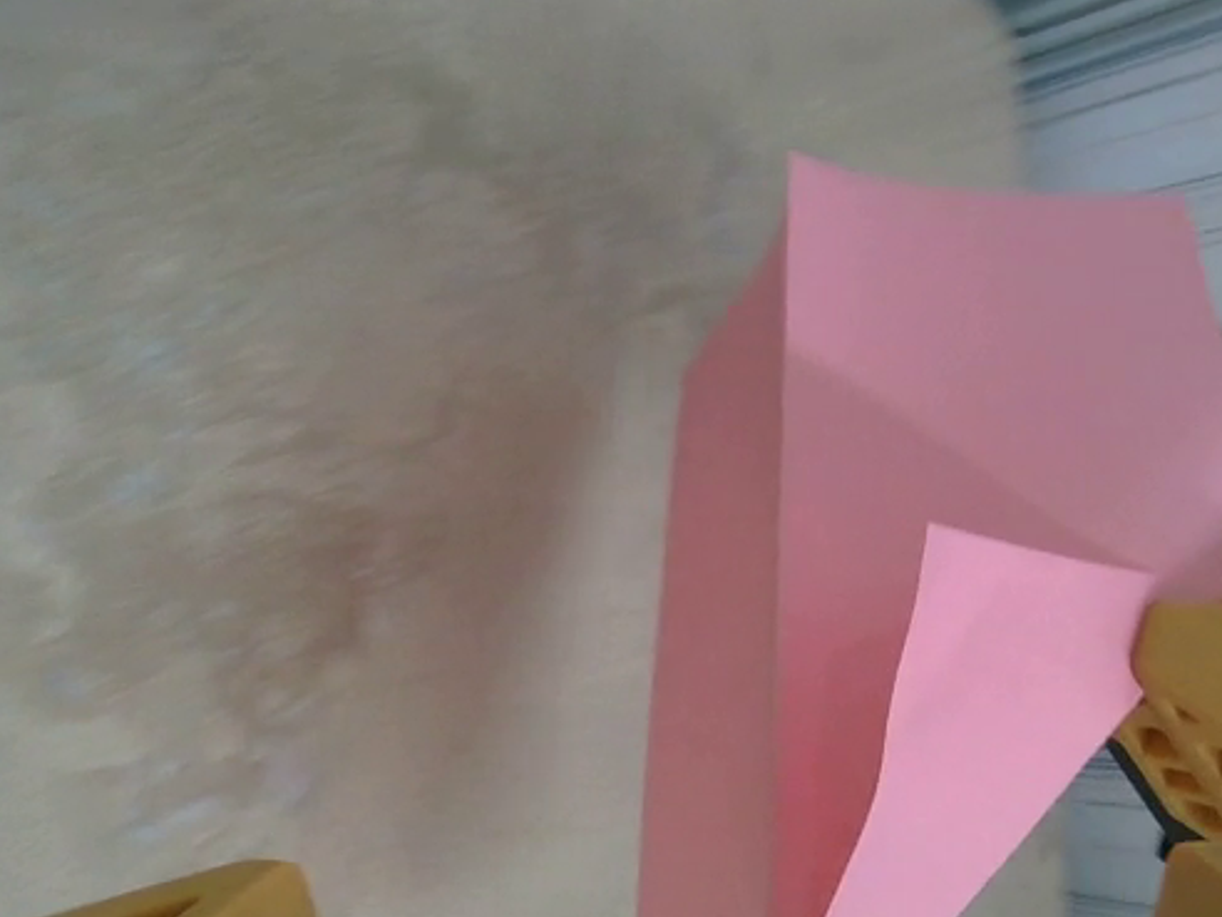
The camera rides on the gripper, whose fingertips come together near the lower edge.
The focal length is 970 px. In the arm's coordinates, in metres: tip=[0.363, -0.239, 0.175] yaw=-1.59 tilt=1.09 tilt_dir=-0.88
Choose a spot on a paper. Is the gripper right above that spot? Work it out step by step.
Paper: at (927, 446)
Going straight down, the gripper lands at: (42, 792)
Offset right in the image ≈ 0.087 m
Offset up in the image ≈ 0.066 m
Image right, in the arm's axes = (cos(yaw), sin(yaw)) = (cos(-1.59), sin(-1.59)) = (-0.019, -1.000)
Image up, in the arm's axes = (-sin(yaw), cos(yaw)) = (1.000, -0.019)
Move = offset right × image right + offset up × image up = 0.087 × (-0.019, -1.000) + 0.066 × (1.000, -0.019) = (0.064, -0.088) m
Goal = tip + move = (0.363, -0.239) + (0.064, -0.088) = (0.427, -0.327) m
Length of the move = √(0.064² + (-0.088)²) = 0.109 m
Lined up (within 0.02 m)? 0.109 ≥ 0.02, so no
